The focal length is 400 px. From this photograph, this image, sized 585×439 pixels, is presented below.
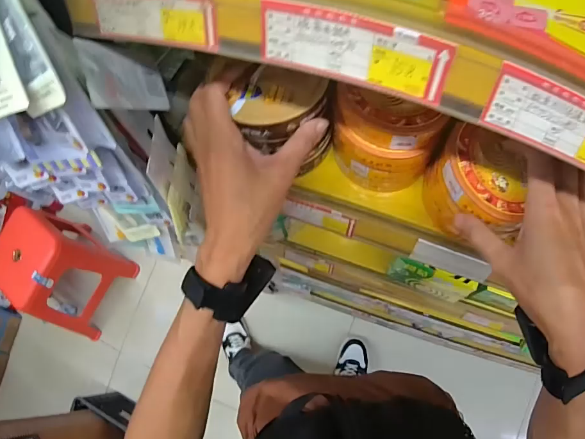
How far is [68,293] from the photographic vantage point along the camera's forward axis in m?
1.417

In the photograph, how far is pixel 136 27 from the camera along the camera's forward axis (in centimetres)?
20.8

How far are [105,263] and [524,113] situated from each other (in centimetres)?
135.3

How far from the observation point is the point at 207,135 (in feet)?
1.041

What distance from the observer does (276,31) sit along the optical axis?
18.4 centimetres

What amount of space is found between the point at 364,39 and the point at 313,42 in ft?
0.086

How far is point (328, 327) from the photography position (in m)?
1.283

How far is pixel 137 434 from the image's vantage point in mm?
295

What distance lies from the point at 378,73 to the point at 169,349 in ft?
0.881

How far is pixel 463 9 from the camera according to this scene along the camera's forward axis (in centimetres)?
14.2

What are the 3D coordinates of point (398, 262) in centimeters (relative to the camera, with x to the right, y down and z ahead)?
(16.6, 6.7, 60.1)

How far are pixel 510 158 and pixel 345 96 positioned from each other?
0.509 ft

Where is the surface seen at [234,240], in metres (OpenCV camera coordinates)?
(-0.046, 0.017, 0.314)

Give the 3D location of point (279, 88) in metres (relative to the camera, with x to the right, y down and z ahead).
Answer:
(-0.011, -0.113, 0.328)

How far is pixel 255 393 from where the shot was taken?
1.869ft

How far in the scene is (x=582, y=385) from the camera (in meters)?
0.219
